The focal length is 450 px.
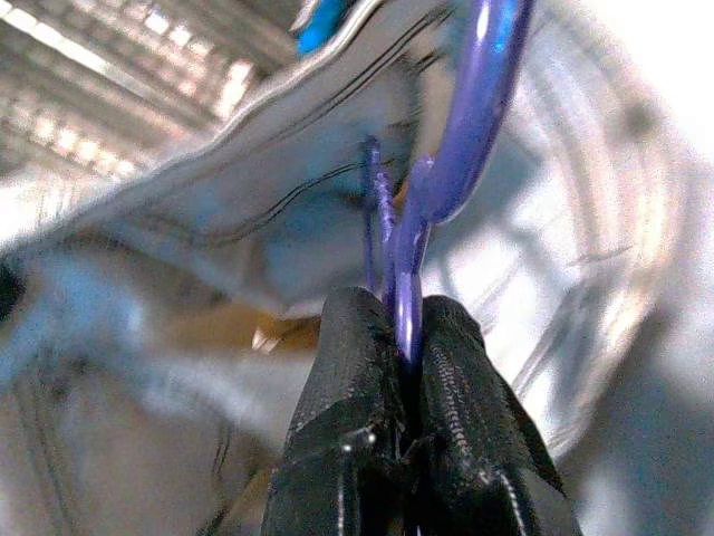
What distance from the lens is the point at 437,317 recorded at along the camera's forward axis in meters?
0.076

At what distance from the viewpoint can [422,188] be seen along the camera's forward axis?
0.069m

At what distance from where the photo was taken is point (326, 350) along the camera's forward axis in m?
0.070

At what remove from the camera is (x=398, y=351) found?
0.073 metres

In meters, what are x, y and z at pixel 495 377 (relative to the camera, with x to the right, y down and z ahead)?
(0.021, 0.017, 0.069)

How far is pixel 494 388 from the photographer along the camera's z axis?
0.066m

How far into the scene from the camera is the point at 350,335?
70 mm

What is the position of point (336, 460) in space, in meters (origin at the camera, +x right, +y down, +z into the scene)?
(-0.002, 0.024, 0.055)

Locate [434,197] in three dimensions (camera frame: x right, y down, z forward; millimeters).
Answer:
(12, -10, 66)

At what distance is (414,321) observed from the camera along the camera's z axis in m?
0.074

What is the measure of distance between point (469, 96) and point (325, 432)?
47mm

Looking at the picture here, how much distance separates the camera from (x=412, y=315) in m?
0.074

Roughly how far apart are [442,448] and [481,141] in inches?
1.62

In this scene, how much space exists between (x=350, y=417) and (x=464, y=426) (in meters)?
0.015

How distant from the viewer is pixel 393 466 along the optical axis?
0.058 m

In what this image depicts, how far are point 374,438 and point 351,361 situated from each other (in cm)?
1.2
